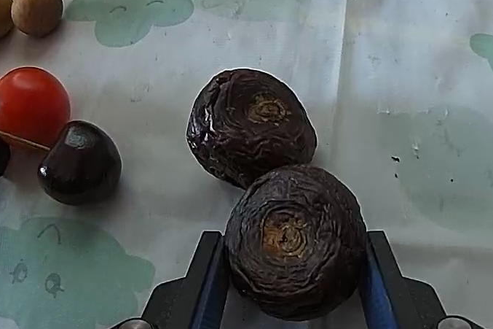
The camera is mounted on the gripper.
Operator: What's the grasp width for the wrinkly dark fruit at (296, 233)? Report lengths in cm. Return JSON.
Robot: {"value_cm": 3.4}
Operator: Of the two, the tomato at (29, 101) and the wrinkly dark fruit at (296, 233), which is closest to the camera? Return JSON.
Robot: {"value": "wrinkly dark fruit"}
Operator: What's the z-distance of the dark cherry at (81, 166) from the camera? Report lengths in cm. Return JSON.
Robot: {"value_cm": 12.6}
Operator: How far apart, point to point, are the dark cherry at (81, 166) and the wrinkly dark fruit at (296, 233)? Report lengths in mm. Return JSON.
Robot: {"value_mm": 70}
